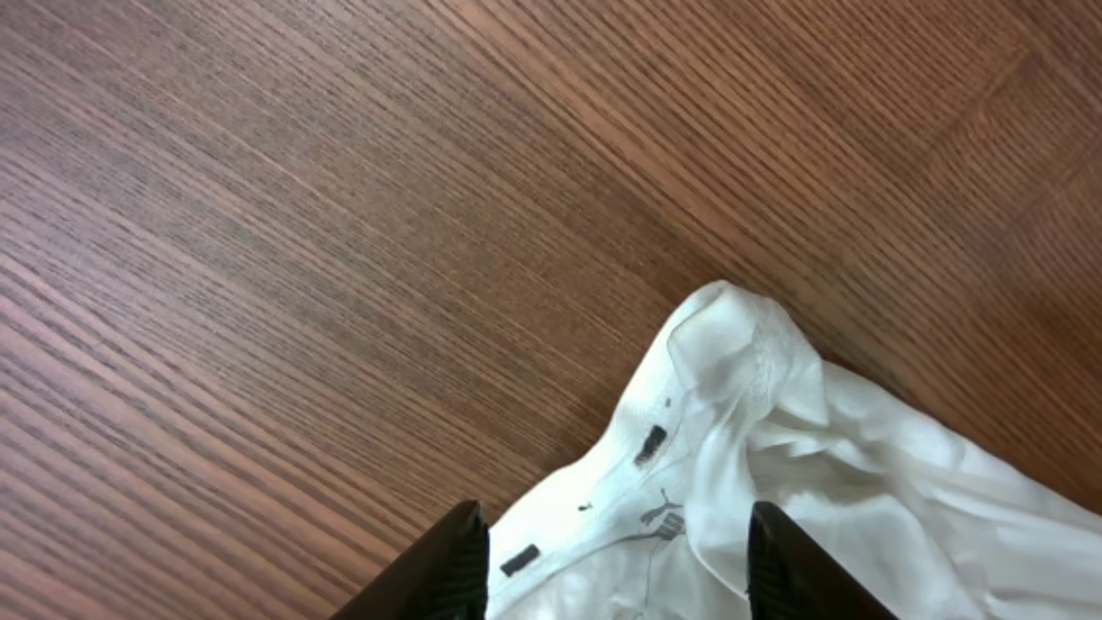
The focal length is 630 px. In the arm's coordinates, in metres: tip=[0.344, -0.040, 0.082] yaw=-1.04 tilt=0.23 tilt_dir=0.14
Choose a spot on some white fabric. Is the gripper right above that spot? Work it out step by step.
White fabric: at (1013, 574)
Where the gripper would land: (591, 347)
Offset right in the picture ≈ 0.143 m
Offset up in the picture ≈ -0.079 m
Picture right, in the arm's axes = (cos(yaw), sin(yaw)) = (cos(-1.04), sin(-1.04)) = (0.506, -0.862)
Picture up, in the arm's axes = (-sin(yaw), cos(yaw)) = (0.862, 0.506)
Move = offset right × picture right + offset up × picture up = 0.143 × (0.506, -0.862) + (-0.079) × (0.862, 0.506) = (0.004, -0.163) m
Target = tip + move = (0.344, -0.040) + (0.004, -0.163) = (0.348, -0.203) m
Length of the move = √(0.004² + (-0.163)²) = 0.163 m
Lined up (within 0.02 m)? 0.163 ≥ 0.02, so no
